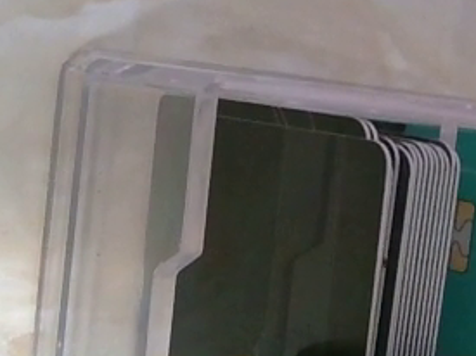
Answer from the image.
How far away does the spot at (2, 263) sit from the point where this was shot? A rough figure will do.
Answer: It's about 0.13 m away.
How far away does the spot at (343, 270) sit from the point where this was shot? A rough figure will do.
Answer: It's about 0.08 m away.
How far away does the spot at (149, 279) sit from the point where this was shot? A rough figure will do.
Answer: It's about 0.14 m away.
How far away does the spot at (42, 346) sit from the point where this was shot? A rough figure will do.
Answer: It's about 0.14 m away.
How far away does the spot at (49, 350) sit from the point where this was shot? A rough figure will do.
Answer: It's about 0.14 m away.
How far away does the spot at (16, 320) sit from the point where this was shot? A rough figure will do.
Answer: It's about 0.13 m away.
